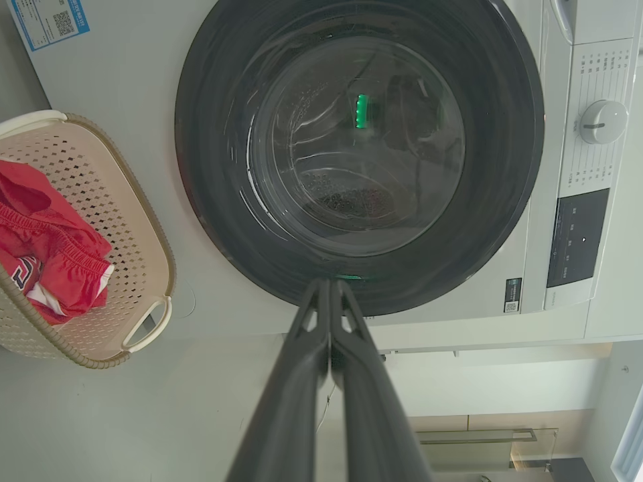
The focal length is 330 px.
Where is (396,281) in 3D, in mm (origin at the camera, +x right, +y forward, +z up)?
(113, 482, -61)

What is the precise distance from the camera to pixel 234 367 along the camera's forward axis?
105.4cm

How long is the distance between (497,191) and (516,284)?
18.1cm

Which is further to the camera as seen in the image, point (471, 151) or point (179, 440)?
point (179, 440)

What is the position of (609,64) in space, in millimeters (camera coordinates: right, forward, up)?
(348, 372, 215)

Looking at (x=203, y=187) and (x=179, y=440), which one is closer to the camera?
(x=203, y=187)

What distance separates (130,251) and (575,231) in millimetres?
664

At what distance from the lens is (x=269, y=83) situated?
44.1cm

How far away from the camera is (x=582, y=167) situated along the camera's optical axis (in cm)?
42.2

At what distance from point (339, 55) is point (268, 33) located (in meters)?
0.093

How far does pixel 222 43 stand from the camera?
41.0cm

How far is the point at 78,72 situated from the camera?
451mm

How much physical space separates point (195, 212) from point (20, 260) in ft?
0.684

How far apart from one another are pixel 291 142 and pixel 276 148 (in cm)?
2.6

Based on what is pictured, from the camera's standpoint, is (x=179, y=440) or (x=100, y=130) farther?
(x=179, y=440)

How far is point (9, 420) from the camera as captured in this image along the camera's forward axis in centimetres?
38.8

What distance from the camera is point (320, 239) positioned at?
1.706ft

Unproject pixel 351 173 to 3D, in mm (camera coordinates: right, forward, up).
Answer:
(47, 497, 102)

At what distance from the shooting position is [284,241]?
501 millimetres

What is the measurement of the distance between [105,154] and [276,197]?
0.752ft

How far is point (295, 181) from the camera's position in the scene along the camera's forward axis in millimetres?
508
